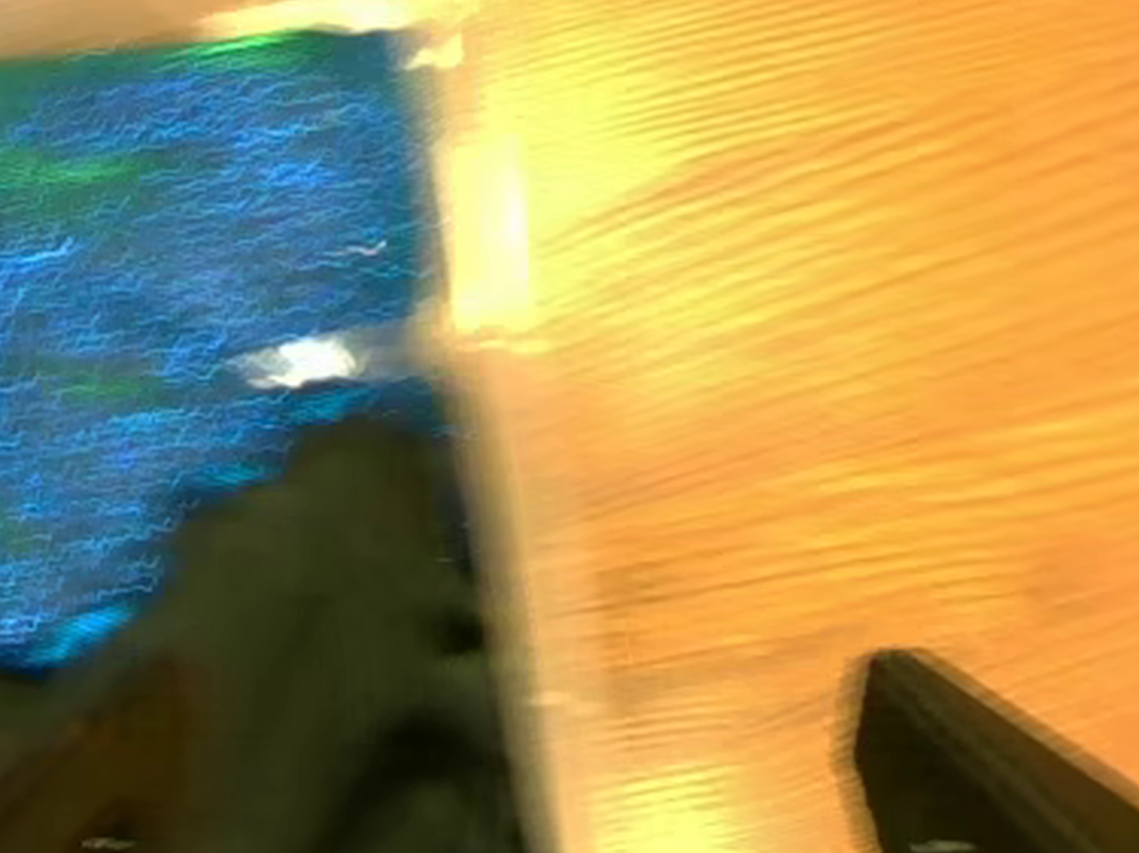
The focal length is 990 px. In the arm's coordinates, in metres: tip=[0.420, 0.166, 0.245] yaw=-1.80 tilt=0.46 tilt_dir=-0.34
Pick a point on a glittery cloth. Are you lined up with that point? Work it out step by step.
Glittery cloth: at (53, 229)
Spot straight below the gripper: (486, 453)
Offset right in the image ~ -0.133 m
Offset up in the image ~ 0.073 m
Image right, in the arm's axes = (cos(yaw), sin(yaw)) = (cos(-1.80), sin(-1.80)) = (-0.227, -0.974)
Image up, in the arm's axes = (-sin(yaw), cos(yaw)) = (0.974, -0.227)
Move = offset right * image right + offset up * image up = -0.133 * (-0.227, -0.974) + 0.073 * (0.974, -0.227) = (0.101, 0.113) m
Goal = tip + move = (0.420, 0.166) + (0.101, 0.113) = (0.521, 0.279) m
Distance to move = sqrt(0.101**2 + 0.113**2) = 0.152 m
Lined up (within 0.02 m)? 0.152 >= 0.02, so no
